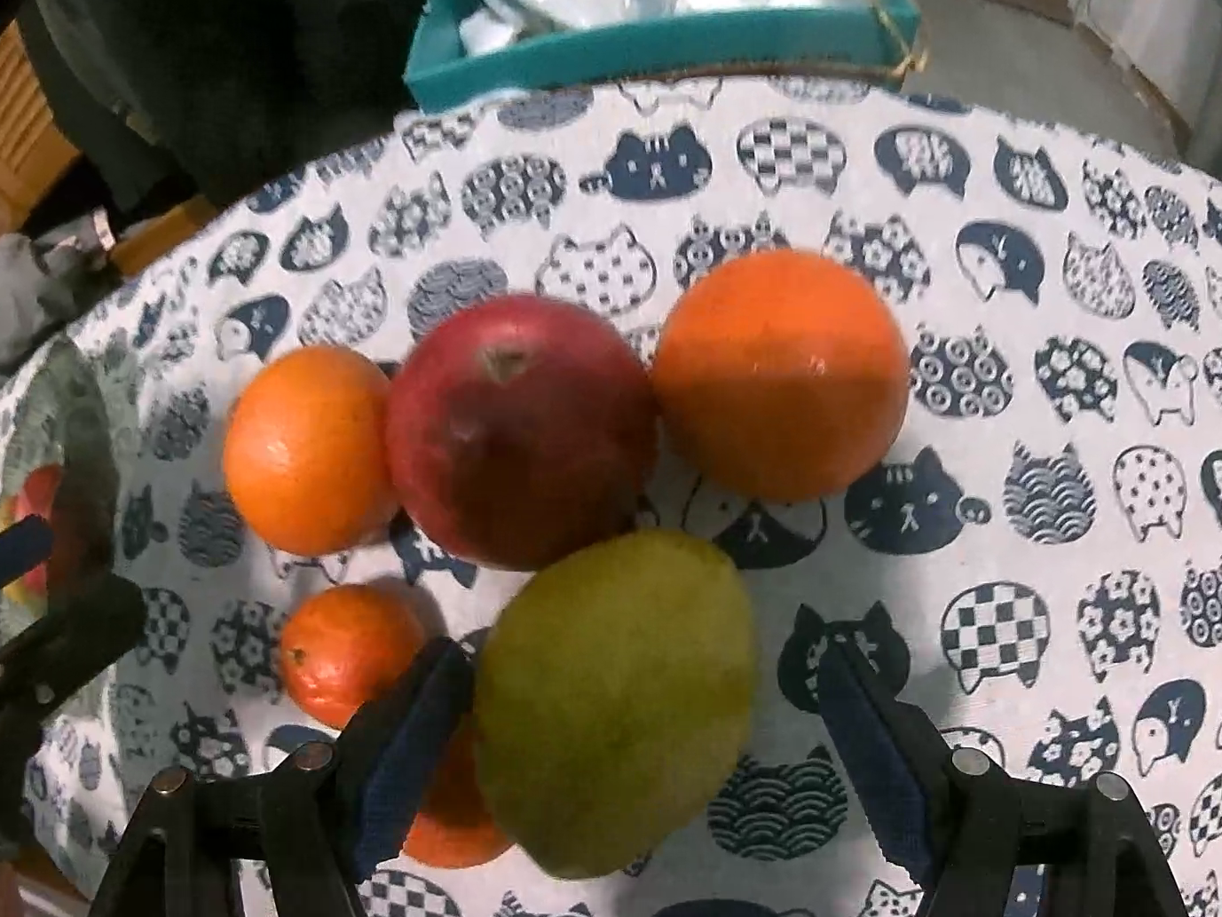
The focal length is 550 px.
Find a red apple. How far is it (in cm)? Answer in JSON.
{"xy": [522, 415], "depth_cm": 10.9}
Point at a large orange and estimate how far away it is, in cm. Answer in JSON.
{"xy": [784, 363], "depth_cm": 11.2}
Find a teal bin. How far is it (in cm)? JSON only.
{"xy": [508, 67], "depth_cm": 25.6}
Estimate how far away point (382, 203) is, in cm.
18.9
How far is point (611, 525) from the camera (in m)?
0.131
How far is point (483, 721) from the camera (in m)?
0.099
